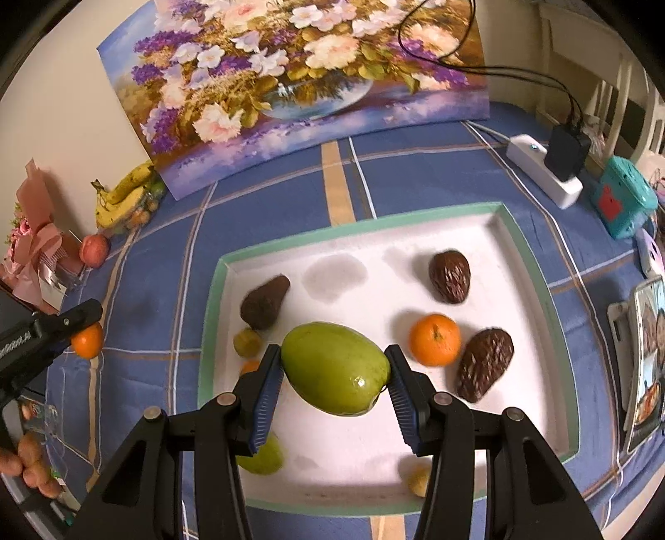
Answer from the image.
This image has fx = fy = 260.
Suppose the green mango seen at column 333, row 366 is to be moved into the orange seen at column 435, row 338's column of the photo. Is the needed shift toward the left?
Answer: no
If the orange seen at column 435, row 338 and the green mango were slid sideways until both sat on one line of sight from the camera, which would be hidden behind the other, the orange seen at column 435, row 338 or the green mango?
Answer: the orange
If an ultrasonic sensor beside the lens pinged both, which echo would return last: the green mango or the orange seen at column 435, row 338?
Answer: the orange
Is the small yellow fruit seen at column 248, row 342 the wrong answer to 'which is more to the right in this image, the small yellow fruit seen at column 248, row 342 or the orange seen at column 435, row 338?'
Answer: yes
